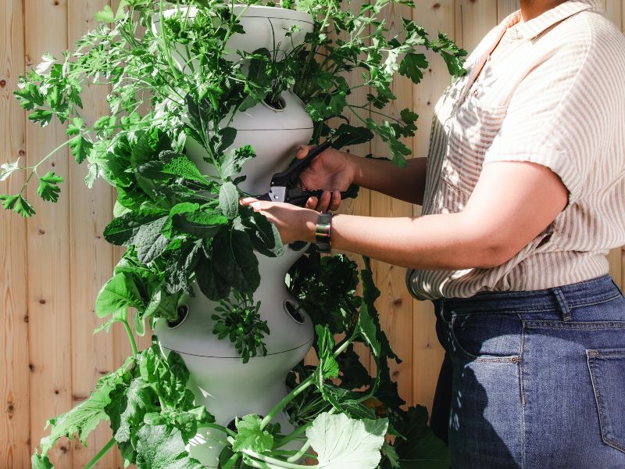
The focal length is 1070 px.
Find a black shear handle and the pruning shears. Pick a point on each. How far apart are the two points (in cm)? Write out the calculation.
Black shear handle: pixel (317, 194), depth ≈ 159.9 cm
Pruning shears: pixel (291, 185), depth ≈ 157.7 cm
Difference in the image plane ≈ 4.0 cm
Depth difference = 159.9 − 157.7 = 2.2 cm
Total distance = √(difference in the image plane² + depth difference²) = √(4.0² + 2.2²) = 4.6 cm
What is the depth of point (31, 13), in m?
1.86
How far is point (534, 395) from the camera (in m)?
1.45
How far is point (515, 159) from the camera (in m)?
1.35
